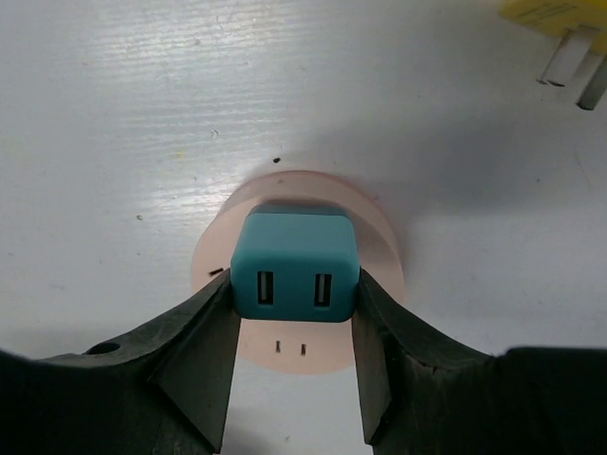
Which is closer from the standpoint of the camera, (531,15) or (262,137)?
(531,15)

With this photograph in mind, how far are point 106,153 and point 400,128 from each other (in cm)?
14.2

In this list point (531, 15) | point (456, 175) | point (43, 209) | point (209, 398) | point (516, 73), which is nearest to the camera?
point (209, 398)

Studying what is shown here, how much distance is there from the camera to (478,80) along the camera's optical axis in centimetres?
16.1

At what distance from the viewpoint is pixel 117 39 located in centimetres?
17.1

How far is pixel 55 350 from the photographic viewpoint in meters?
0.256

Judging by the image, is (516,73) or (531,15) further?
(516,73)

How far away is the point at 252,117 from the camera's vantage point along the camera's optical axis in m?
0.178

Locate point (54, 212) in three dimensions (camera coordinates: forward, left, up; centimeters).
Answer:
(21.1, 13.5, 0.8)

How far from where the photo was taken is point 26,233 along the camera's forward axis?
0.220 metres

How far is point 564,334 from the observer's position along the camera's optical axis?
0.683ft

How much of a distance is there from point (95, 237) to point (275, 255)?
0.463 feet

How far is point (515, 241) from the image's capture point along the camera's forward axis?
0.621ft

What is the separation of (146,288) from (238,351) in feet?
0.234

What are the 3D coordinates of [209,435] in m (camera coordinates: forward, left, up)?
(0.101, 0.025, -0.054)

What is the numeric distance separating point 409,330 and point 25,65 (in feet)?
0.665

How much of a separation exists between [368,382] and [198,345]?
0.046 m

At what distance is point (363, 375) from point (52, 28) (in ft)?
0.629

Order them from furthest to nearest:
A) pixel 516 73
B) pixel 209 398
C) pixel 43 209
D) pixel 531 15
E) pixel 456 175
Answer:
pixel 43 209 > pixel 456 175 > pixel 516 73 > pixel 531 15 > pixel 209 398

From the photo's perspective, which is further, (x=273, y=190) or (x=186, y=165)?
(x=186, y=165)

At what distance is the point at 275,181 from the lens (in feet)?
0.581

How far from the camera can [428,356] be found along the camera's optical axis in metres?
0.073

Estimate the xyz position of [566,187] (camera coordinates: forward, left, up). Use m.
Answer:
(0.176, -0.121, 0.018)
